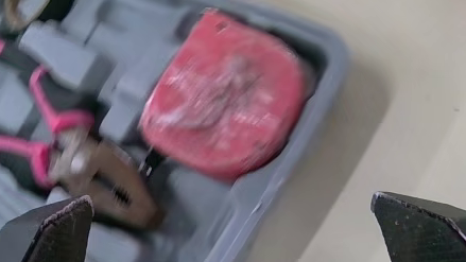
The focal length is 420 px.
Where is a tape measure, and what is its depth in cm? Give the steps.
Pixel: (223, 93)
Opposite edges: (191, 168), (263, 32)
Size in pixels = √((263 - 191)² + (168 - 32)²) = 154 px
Real size ≈ 5.3 cm
Distance = focal length · real size / size in pixels = 420 · 5.3 / 154 = 14.5 cm
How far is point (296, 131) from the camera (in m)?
0.14
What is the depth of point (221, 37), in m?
0.15
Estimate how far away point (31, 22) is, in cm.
21.1
